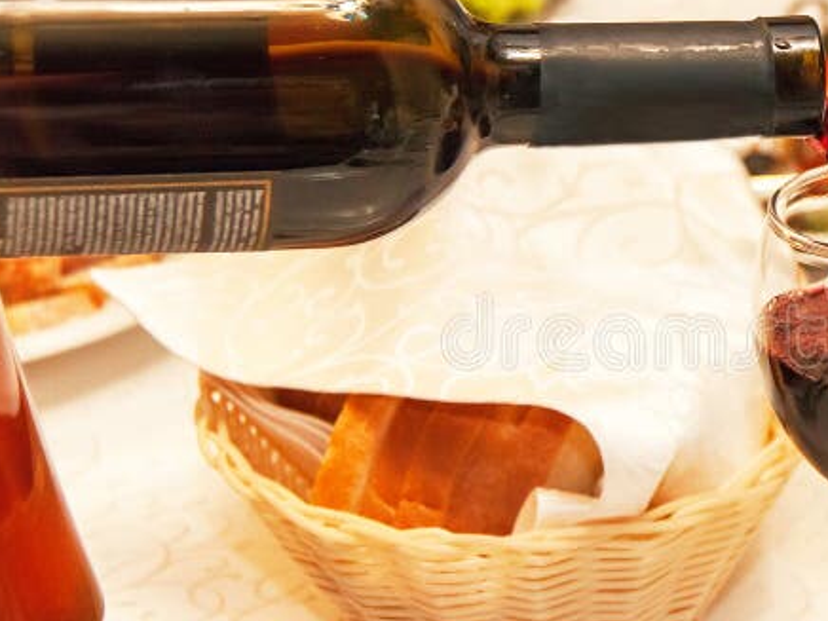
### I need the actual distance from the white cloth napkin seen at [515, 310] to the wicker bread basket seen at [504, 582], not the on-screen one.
3.5 in

